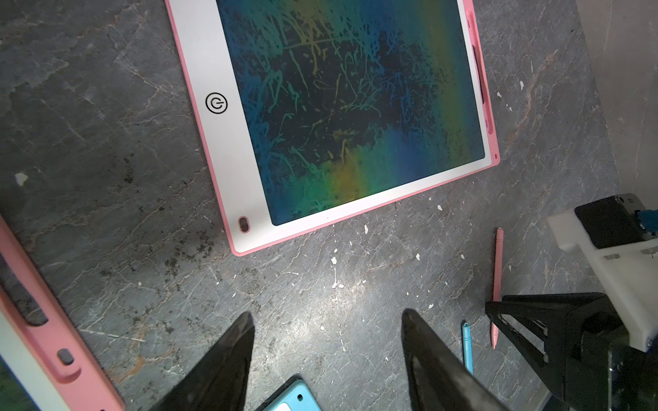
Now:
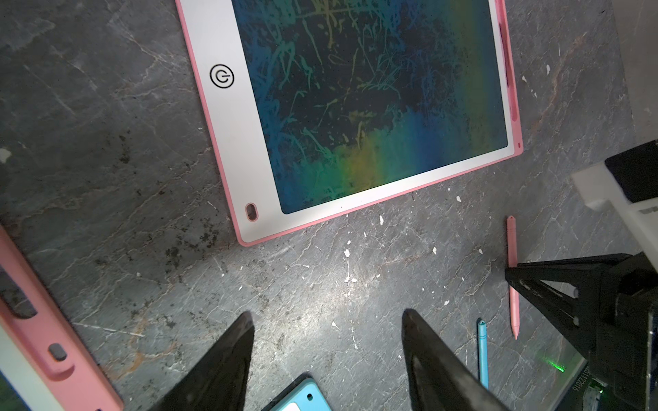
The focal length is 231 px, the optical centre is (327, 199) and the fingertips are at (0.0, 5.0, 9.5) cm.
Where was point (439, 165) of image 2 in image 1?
[419, 176]
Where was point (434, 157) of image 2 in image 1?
[414, 170]
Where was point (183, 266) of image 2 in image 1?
[181, 276]
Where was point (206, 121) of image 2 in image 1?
[202, 143]
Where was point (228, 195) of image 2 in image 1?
[222, 209]
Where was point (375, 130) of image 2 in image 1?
[358, 146]
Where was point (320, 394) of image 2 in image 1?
[310, 395]
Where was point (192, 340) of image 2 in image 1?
[188, 344]
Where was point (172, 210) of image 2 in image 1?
[171, 224]
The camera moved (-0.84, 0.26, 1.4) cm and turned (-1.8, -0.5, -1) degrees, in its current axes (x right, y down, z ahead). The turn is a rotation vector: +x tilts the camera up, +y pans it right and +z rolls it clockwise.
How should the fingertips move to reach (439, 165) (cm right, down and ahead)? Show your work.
In image 1: (419, 176)
Lens distortion: small
Without the rotation = (419, 176) rotated by (1.8, 0.5, 1) degrees = (422, 170)
Disparity in x = 422 - 439 = -17 px
Pixels from centre = 422 - 327 = 95 px
Depth = (focal length · move right - pixels from centre · move ahead) / disparity = (231 · (-0.84) - 95 · 1.4) / (-17) = (-194.04 - 133) / (-17) = -327.04 / (-17) = 19.2 cm
Right of the camera ≈ 9.3 cm
Down from the camera ≈ -2.6 cm
Offset = (right, down, depth) - fingertips = (9.3, -2.6, 19.2) - (0.0, 5.0, 9.5) = (9.3, -7.6, 9.7) cm
Would closing now pinch that exact spot? no
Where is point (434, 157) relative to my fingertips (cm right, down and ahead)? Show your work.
In image 1: (414, 170)
Lens distortion: small
Without the rotation = (414, 170) rotated by (1.8, 0.5, 1) degrees = (417, 164)
Disparity in x = 417 - 434 = -17 px
Pixels from centre = 417 - 327 = 90 px
Depth = (focal length · move right - pixels from centre · move ahead) / disparity = (231 · (-0.84) - 90 · 1.4) / (-17) = (-194.04 - 126) / (-17) = -320.04 / (-17) = 18.8 cm
Right of the camera ≈ 8.7 cm
Down from the camera ≈ -3.2 cm
Offset = (right, down, depth) - fingertips = (8.7, -3.2, 18.8) - (0.0, 5.0, 9.5) = (8.7, -8.2, 9.3) cm
Would closing now pinch that exact spot? no
